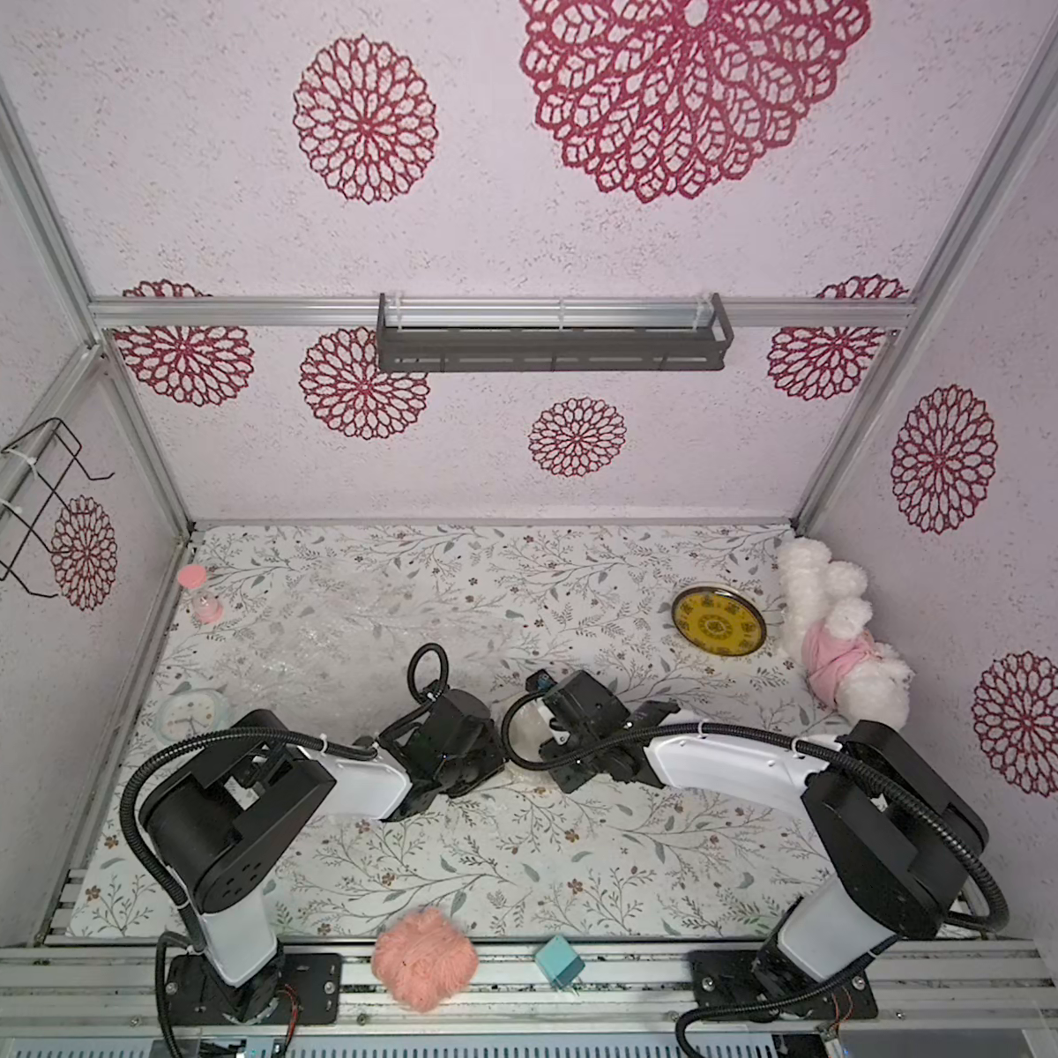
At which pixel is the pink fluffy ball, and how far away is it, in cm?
(425, 959), 72.3 cm
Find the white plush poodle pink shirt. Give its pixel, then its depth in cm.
(829, 614), 93.8 cm
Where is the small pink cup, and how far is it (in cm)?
(208, 609), 108.3 cm
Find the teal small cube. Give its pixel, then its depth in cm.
(559, 960), 76.0 cm
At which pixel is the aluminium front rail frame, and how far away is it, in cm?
(34, 987), 77.1 cm
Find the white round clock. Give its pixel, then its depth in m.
(181, 717), 0.950 m
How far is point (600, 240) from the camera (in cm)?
88.6
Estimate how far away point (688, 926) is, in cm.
80.4
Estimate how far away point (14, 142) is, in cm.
77.1
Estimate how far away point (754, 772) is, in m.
0.540
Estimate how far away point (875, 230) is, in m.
0.883
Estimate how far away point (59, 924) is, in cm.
81.8
